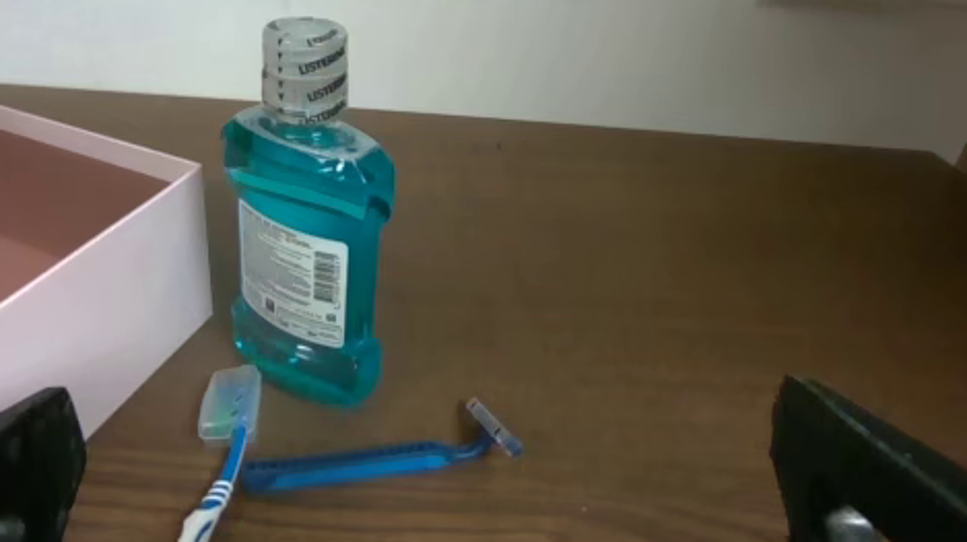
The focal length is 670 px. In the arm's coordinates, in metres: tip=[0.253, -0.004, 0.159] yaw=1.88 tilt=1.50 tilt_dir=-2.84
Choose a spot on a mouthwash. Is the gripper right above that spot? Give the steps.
Mouthwash: pixel (310, 172)
Spot straight below the gripper: below the image
Gap right in the image ~ -0.032 m
Gap up in the image ~ 0.157 m
Image right, in the arm's axes = (cos(yaw), sin(yaw)) = (cos(1.88), sin(1.88)) = (-0.304, 0.953)
Image up, in the arm's axes = (-sin(yaw), cos(yaw)) = (-0.953, -0.304)
Move = gap right * image right + gap up * image up = -0.032 * (-0.304, 0.953) + 0.157 * (-0.953, -0.304) = (-0.140, -0.078) m
Goal = tip + move = (0.253, -0.004) + (-0.140, -0.078) = (0.113, -0.082) m
Distance to move = sqrt((-0.140)**2 + (-0.078)**2) = 0.160 m
Lined up (within 0.02 m)? 0.160 >= 0.02, so no
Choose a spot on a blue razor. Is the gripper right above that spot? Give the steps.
Blue razor: pixel (269, 477)
Spot straight below the gripper: below the image
Gap right in the image ~ -0.041 m
Gap up in the image ~ 0.113 m
Image right, in the arm's axes = (cos(yaw), sin(yaw)) = (cos(1.88), sin(1.88)) = (-0.304, 0.953)
Image up, in the arm's axes = (-sin(yaw), cos(yaw)) = (-0.953, -0.304)
Move = gap right * image right + gap up * image up = -0.041 * (-0.304, 0.953) + 0.113 * (-0.953, -0.304) = (-0.095, -0.073) m
Goal = tip + move = (0.253, -0.004) + (-0.095, -0.073) = (0.158, -0.077) m
Distance to move = sqrt((-0.095)**2 + (-0.073)**2) = 0.120 m
Lined up (within 0.02 m)? 0.120 >= 0.02, so no
